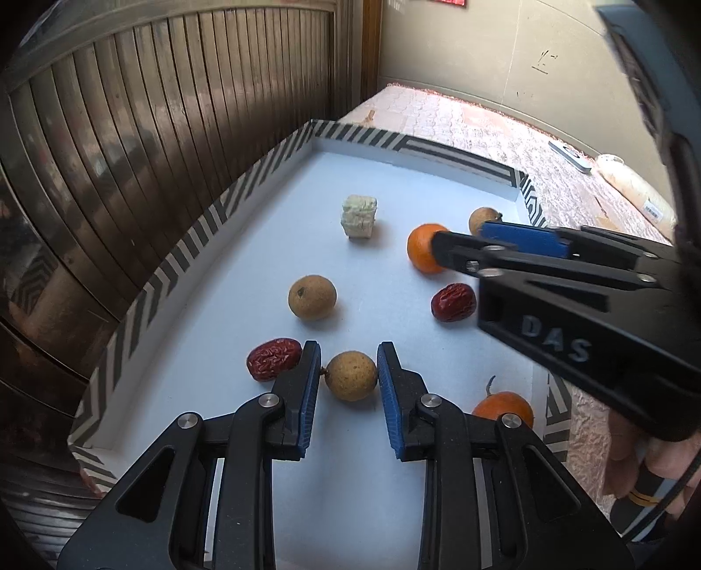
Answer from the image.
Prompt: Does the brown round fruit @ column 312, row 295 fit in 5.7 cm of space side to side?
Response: Yes.

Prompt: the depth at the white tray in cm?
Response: 9.2 cm.

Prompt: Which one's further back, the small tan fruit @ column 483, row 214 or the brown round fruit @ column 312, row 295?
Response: The small tan fruit.

